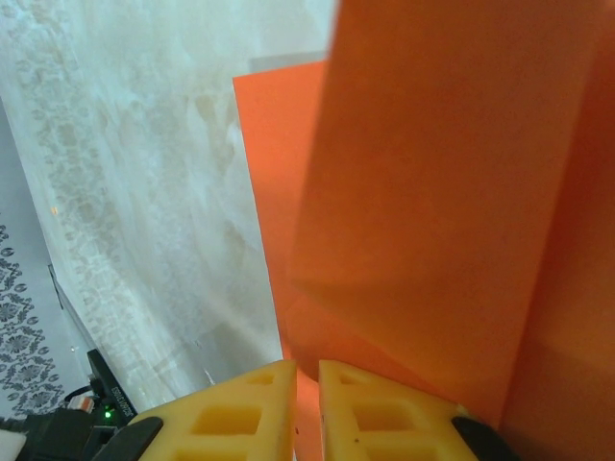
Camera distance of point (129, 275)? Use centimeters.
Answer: 21.3 cm
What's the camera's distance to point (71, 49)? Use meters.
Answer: 0.175 m
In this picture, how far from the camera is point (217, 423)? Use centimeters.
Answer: 6.9 cm
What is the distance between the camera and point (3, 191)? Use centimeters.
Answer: 47.9 cm
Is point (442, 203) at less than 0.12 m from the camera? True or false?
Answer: true
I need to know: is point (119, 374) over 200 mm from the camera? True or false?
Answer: true
